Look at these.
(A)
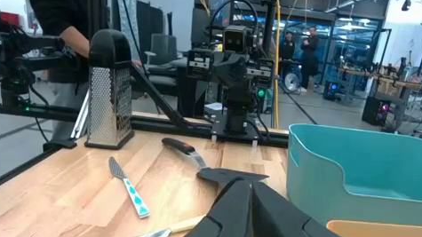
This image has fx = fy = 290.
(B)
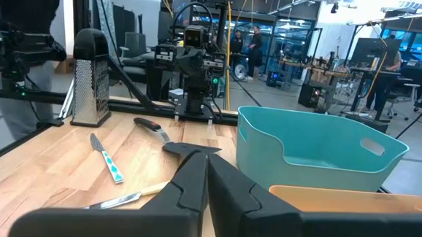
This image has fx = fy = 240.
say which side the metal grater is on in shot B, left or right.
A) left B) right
A
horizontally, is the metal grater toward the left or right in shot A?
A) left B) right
A
